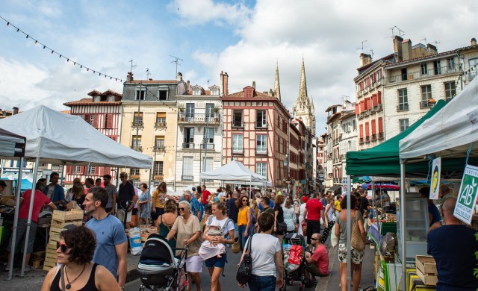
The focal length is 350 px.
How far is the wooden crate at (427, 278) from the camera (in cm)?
361.3
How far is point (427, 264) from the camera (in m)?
3.762
